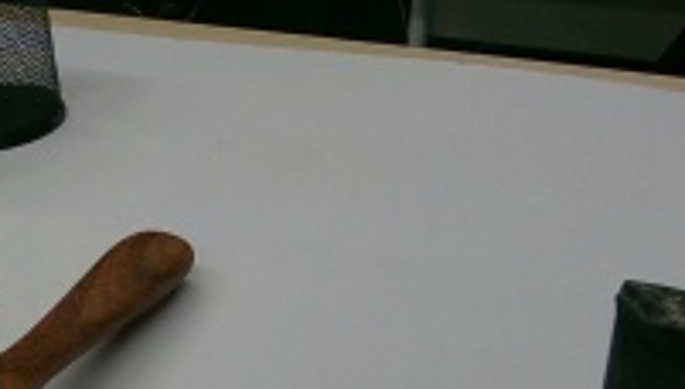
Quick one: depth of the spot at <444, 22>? 181.9 cm.
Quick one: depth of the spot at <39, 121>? 38.6 cm.
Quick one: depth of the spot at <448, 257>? 30.6 cm.
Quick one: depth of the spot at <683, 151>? 40.2 cm.
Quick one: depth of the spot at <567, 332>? 27.0 cm.
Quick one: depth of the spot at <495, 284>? 29.3 cm.
